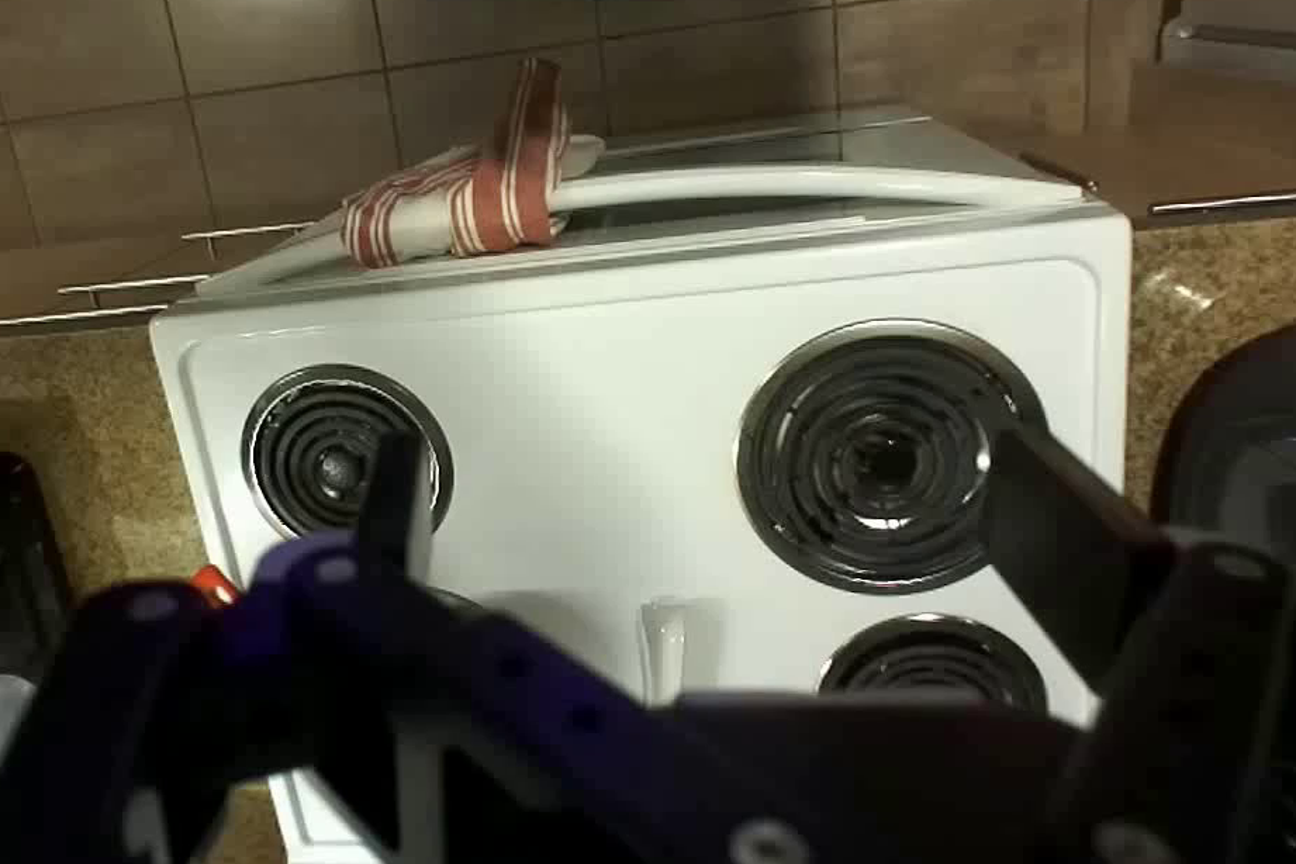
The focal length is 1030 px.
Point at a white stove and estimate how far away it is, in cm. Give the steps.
Position in the image: (707, 389)
Endpoints: (161, 370), (1122, 424)
Size in pixels = √((1122 − 161)² + (424 − 370)²) = 963 px
True size ≈ 74.7 cm
Depth = focal length × true size / size in pixels = 1030 × 74.7 / 963 = 79.9 cm
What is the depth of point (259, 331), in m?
0.847
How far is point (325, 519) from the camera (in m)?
0.896
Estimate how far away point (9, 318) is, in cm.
100.4
